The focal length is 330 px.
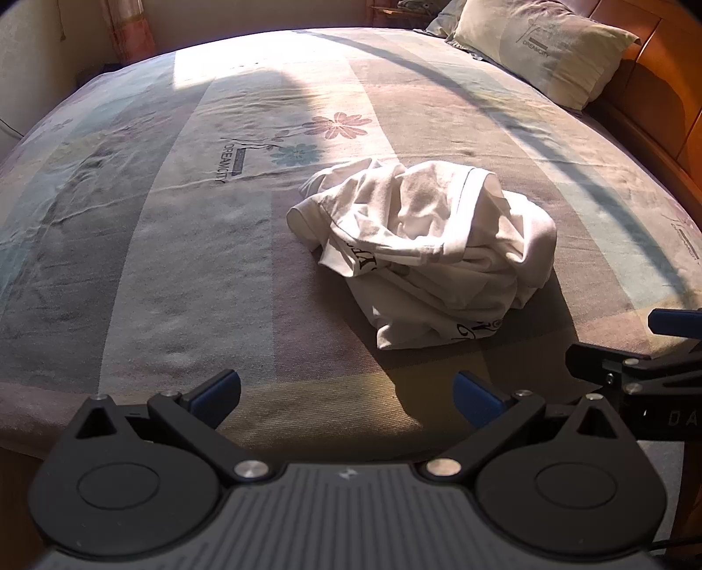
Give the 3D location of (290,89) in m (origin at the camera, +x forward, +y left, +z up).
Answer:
(0.575, 0.120, 0.430)

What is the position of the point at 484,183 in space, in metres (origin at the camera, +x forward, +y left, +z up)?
(0.247, -0.115, 0.094)

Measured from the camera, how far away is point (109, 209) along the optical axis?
1.173 feet

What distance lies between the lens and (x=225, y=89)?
23.26 inches

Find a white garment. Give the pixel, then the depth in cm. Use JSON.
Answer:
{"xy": [421, 246], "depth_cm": 20.9}

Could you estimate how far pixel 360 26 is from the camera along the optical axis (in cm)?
180.3

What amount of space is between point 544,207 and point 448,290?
278mm

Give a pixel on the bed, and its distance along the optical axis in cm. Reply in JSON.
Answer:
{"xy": [176, 272], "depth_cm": 30.0}

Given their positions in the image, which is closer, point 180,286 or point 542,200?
point 180,286

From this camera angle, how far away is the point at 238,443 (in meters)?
0.218

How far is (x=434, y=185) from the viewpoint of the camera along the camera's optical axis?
0.248m

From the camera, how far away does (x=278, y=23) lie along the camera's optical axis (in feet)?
5.603

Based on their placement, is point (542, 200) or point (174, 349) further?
point (542, 200)

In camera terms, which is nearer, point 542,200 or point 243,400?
point 243,400

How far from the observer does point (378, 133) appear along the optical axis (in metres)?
0.464

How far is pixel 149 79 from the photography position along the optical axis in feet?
2.476

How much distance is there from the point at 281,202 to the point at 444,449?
30.4cm

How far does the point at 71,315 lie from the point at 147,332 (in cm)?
12.0

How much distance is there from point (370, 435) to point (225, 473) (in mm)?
182

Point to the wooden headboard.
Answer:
[658,88]
